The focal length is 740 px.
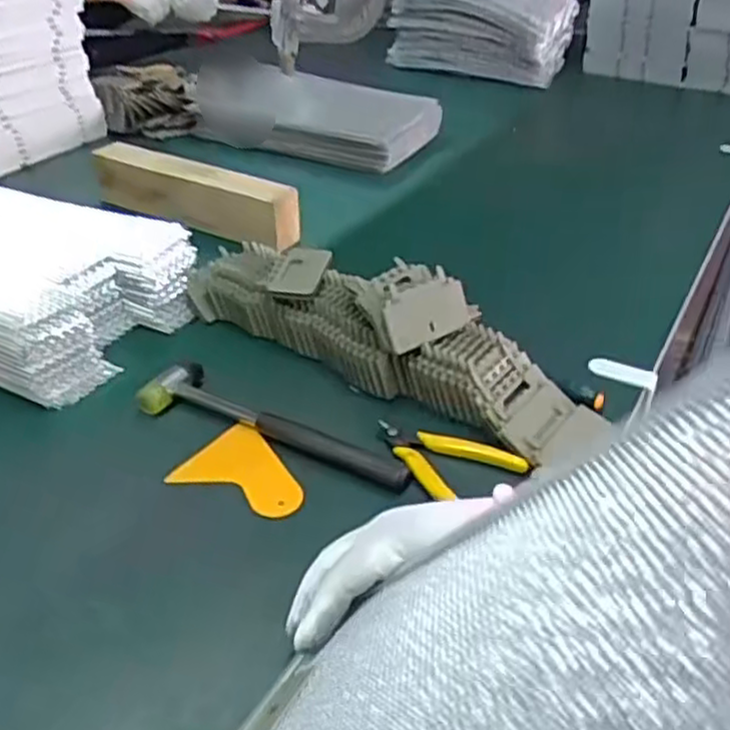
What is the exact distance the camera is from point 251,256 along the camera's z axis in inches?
28.99

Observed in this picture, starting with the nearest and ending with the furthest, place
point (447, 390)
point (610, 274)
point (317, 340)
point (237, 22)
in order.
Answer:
1. point (447, 390)
2. point (317, 340)
3. point (610, 274)
4. point (237, 22)

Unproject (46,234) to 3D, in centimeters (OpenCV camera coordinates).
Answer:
(-33.4, -13.7, 81.0)

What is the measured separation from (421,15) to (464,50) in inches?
4.12

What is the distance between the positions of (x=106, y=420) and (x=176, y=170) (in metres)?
0.375

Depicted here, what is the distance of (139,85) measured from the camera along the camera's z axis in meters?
1.173

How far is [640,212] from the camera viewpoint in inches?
52.18

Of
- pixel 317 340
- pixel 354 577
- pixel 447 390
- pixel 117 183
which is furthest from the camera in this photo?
pixel 117 183

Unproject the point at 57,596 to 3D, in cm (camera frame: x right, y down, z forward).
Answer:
(-19.6, 14.9, 48.6)

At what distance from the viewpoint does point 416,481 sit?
551mm

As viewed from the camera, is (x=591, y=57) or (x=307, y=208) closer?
(x=307, y=208)

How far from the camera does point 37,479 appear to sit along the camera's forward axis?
0.562 metres

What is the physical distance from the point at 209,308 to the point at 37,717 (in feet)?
1.303

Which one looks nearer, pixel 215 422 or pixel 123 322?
pixel 215 422

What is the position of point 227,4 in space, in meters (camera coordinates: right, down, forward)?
(-0.277, -0.735, 1.552)

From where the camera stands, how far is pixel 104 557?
0.511 meters

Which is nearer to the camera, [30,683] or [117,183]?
[30,683]

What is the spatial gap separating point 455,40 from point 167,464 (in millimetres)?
1153

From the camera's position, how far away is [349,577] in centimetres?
39.9

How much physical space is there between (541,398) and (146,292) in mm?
382

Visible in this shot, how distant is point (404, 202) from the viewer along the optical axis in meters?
1.147

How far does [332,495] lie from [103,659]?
0.589 ft

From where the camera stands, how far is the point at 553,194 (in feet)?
4.186
